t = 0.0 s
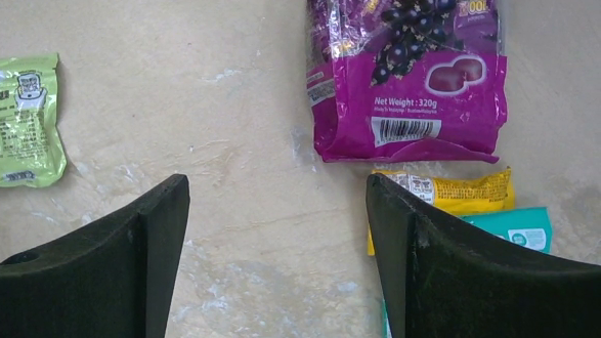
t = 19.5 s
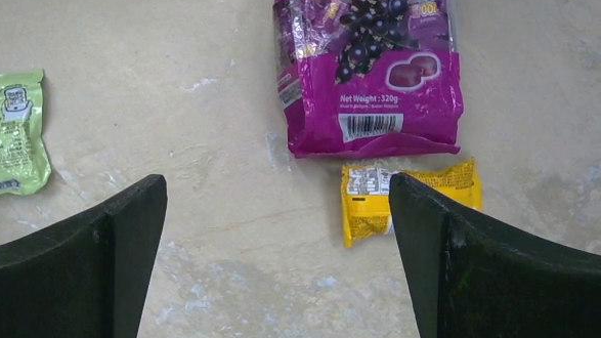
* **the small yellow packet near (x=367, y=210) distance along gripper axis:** 6.7 cm
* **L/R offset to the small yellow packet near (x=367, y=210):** right 6.7 cm
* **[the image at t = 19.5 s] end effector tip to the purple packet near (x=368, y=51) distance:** 17.1 cm
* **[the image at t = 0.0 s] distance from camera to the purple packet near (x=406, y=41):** 26.3 cm
